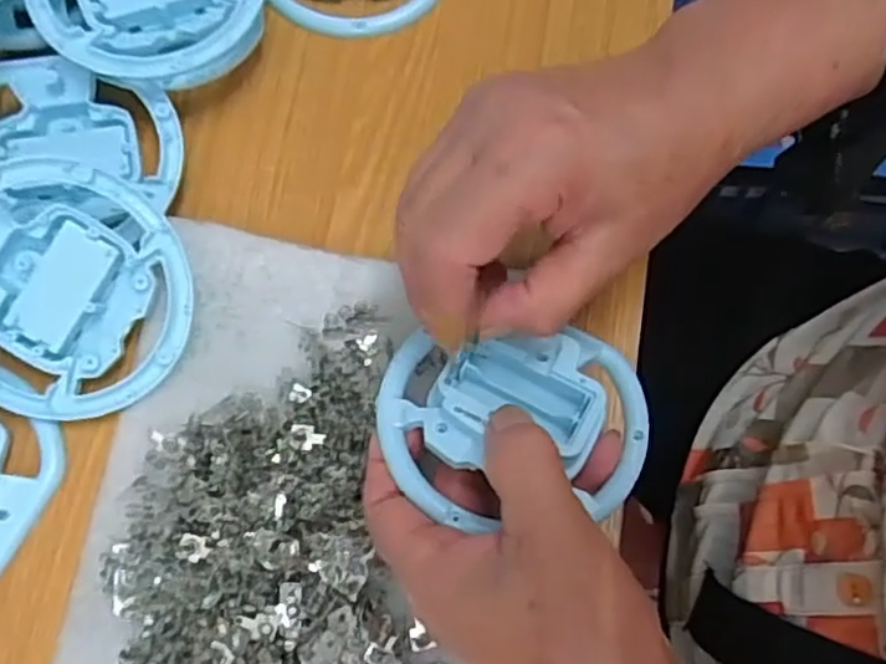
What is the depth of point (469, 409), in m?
0.289
